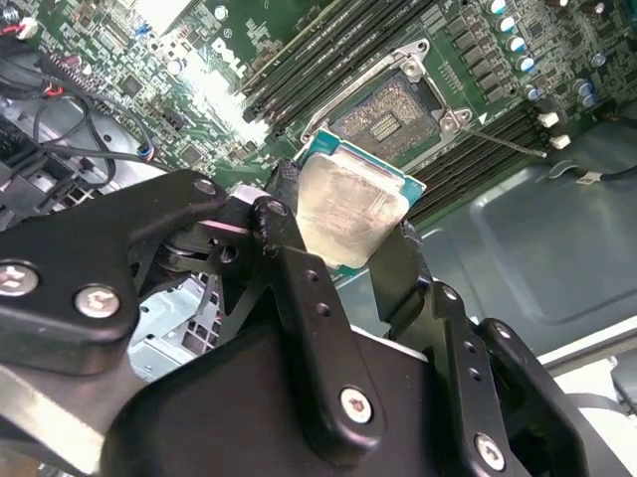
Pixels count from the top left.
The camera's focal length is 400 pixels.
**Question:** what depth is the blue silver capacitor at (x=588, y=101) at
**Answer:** It's 25.3cm away.

